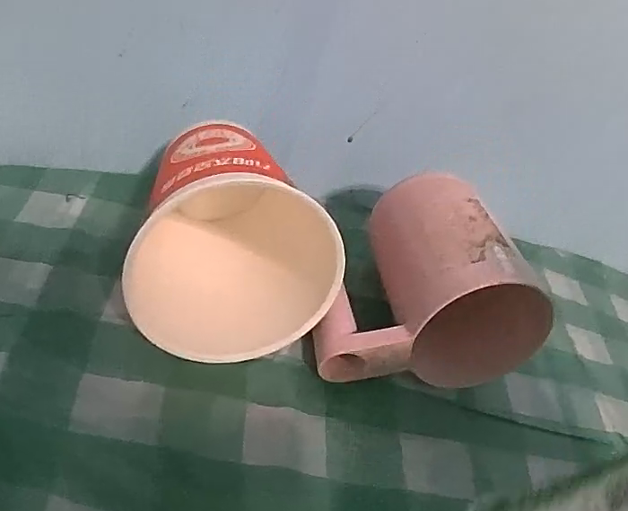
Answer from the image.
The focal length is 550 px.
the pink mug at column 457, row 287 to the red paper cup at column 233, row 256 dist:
4 inches
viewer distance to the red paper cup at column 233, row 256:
11 inches
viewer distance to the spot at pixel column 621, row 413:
12 inches
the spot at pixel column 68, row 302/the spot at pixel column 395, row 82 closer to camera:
the spot at pixel column 68, row 302
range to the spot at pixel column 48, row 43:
11 inches
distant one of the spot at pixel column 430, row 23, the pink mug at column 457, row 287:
the spot at pixel column 430, row 23
